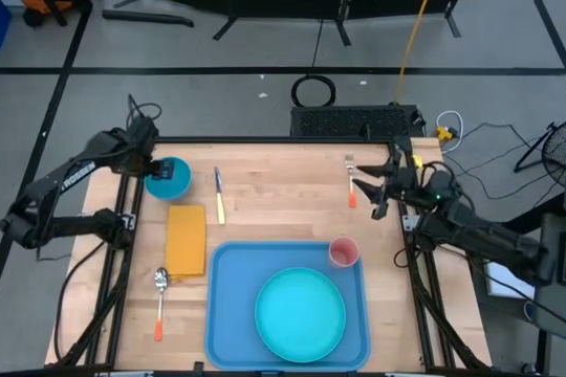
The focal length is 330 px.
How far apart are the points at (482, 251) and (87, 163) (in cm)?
97.9
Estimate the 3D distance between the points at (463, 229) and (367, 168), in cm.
27.5
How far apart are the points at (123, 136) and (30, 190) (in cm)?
23.8
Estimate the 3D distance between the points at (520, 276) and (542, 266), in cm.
5.6
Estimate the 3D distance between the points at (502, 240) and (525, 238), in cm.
5.3
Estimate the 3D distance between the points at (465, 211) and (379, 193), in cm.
21.4
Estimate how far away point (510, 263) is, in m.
0.82
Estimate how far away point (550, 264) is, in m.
0.79
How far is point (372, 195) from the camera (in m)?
0.85
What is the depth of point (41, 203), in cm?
66.3
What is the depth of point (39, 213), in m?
0.66
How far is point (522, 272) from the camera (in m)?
0.79
